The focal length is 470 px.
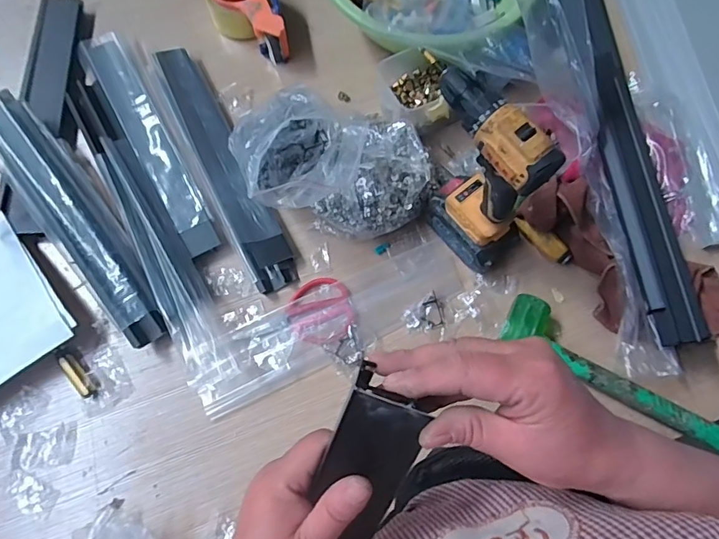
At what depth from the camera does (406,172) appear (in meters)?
0.65

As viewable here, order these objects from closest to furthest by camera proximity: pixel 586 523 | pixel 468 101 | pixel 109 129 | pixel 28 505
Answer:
pixel 586 523, pixel 468 101, pixel 28 505, pixel 109 129

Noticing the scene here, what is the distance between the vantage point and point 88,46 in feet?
2.59

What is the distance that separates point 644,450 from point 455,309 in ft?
1.30

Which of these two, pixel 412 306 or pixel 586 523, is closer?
pixel 586 523

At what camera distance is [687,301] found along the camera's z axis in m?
0.55

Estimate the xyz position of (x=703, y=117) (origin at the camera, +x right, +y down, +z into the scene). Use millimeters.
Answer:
(546, -241, 683)

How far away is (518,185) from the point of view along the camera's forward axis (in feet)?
1.43

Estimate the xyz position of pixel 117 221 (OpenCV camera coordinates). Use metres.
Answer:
(-0.328, -0.067, 0.687)

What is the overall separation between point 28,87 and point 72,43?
0.10 meters

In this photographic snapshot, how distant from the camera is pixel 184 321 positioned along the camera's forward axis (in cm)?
62.3

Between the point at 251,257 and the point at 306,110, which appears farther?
the point at 251,257

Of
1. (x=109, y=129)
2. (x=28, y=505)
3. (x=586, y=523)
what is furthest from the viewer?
(x=109, y=129)

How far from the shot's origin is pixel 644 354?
59.5 cm

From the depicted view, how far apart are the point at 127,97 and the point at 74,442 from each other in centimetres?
49.2

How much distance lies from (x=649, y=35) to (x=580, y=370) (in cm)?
61.1

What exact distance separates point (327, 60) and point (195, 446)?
610 mm

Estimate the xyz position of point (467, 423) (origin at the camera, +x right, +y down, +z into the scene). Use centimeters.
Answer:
(5.8, 8.1, 24.2)

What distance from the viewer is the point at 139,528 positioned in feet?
1.91

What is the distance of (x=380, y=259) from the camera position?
674 mm

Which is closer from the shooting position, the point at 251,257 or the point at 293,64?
the point at 251,257

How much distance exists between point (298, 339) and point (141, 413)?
218 mm

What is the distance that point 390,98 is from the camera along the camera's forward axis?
674 millimetres
